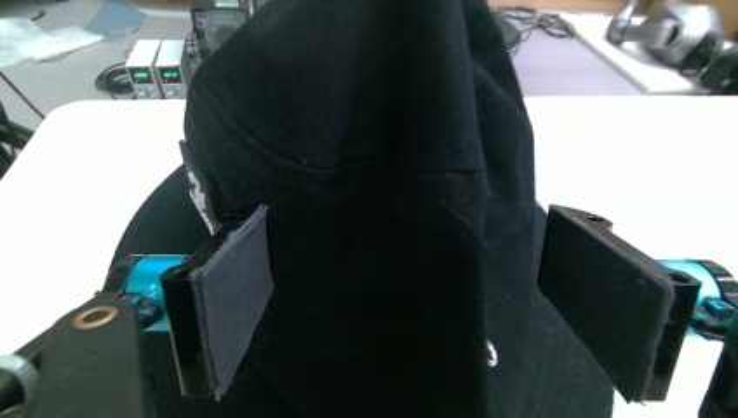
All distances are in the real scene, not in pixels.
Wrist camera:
Query: I'm wondering how far the spot at (37, 68) is from the spot at (653, 335).
Result: 2056 millimetres
Query: Find the depth of the spot at (604, 124).
Result: 353 millimetres
Query: I wonder if the spot at (228, 317) is further away from the camera than the spot at (37, 68).
Result: no
Query: How much distance separates the camera from the spot at (653, 335)?
Result: 68 millimetres
Query: Estimate the true distance between the spot at (604, 124) and the spot at (94, 235).
Result: 420 millimetres
Query: the spot at (688, 100) further from lens than the spot at (599, 150)
Result: yes
